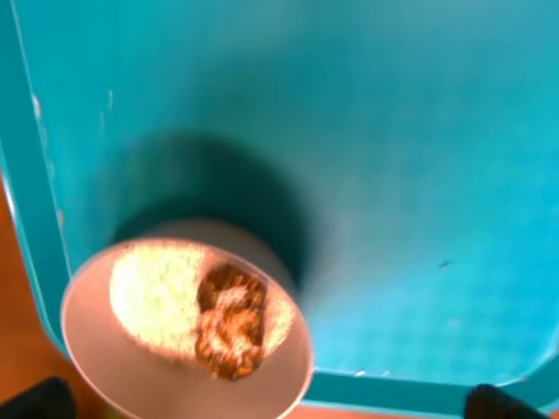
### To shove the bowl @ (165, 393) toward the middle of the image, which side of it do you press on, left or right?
left

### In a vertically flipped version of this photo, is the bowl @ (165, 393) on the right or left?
left

